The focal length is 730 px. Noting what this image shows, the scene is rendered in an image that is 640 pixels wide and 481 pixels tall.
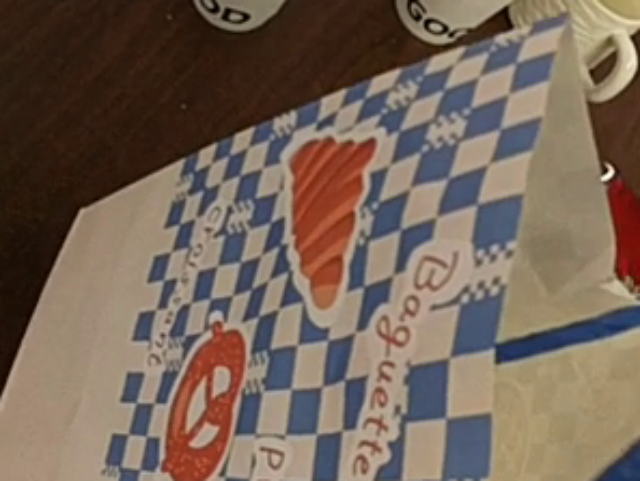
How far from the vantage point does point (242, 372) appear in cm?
19.1

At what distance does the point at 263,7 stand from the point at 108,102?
11.4cm

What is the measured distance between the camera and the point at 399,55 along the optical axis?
516 millimetres

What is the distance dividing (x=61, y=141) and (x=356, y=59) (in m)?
0.21

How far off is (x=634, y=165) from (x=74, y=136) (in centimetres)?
44.1

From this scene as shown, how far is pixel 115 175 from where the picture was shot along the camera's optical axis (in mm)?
425

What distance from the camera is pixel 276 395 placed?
6.92 inches

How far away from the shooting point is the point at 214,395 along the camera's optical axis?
0.646 ft

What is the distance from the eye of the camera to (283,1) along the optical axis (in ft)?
1.48

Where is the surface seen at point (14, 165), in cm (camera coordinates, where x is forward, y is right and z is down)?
(40.6, -18.3, -4.1)

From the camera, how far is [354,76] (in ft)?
1.63

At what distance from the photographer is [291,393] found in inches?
6.74

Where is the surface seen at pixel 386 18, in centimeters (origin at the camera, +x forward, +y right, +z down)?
(52.0, 4.7, -16.4)

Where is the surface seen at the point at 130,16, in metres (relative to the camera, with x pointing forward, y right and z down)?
(0.452, -0.128, -0.142)

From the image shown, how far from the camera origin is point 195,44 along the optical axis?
463mm
